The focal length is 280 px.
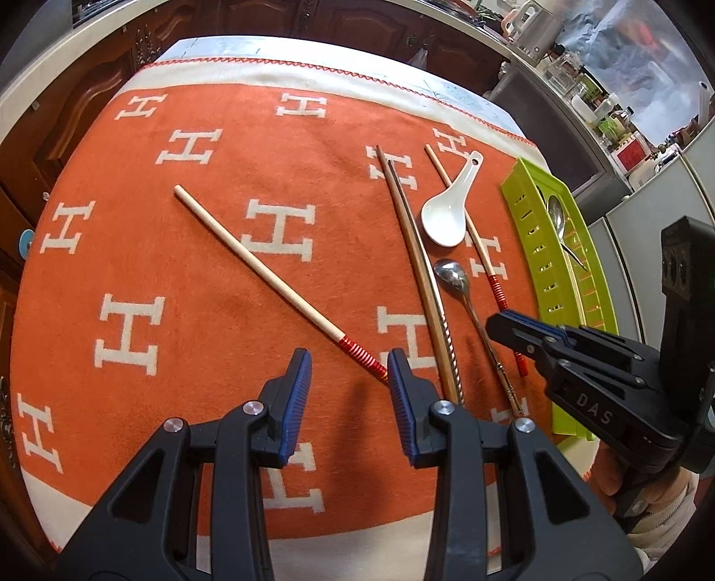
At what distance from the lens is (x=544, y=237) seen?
0.216 meters

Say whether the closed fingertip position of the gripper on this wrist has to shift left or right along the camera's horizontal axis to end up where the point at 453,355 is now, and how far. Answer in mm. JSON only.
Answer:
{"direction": "right", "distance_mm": 69}

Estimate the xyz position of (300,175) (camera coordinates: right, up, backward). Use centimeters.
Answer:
(-3.7, 7.8, -19.2)

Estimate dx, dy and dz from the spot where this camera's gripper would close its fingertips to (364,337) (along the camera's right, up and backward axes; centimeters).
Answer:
(0.9, 0.1, -3.0)

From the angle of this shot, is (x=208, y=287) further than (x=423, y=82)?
No

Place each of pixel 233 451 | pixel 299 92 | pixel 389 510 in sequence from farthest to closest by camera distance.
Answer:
pixel 299 92, pixel 389 510, pixel 233 451

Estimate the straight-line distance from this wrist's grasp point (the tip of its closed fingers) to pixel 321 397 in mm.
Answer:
34

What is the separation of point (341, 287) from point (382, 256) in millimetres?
38

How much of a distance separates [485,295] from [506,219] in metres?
0.109

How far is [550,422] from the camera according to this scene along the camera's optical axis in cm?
17.9

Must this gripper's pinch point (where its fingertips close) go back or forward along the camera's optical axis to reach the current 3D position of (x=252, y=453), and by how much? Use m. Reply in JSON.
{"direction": "back", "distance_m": 0.065}

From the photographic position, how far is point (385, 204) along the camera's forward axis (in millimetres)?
205

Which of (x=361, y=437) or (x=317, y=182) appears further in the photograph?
(x=317, y=182)

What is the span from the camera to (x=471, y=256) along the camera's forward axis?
0.705 ft

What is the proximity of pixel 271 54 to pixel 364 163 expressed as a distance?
252 mm

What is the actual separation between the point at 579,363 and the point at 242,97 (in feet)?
1.092

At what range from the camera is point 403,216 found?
20.1 cm

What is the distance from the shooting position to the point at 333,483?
122mm

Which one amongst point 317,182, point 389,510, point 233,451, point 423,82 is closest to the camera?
point 233,451

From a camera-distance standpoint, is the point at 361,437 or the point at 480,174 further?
the point at 480,174

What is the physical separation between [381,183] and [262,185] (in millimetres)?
94

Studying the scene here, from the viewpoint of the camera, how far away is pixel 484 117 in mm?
373

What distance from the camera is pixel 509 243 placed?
9.50 inches

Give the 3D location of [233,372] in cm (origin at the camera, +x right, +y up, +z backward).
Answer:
(-6.2, -4.8, -13.1)

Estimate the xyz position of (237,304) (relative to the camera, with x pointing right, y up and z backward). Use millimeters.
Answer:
(-63, -13, -145)

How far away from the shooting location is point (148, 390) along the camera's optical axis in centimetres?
11.0

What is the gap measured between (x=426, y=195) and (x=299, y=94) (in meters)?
0.167
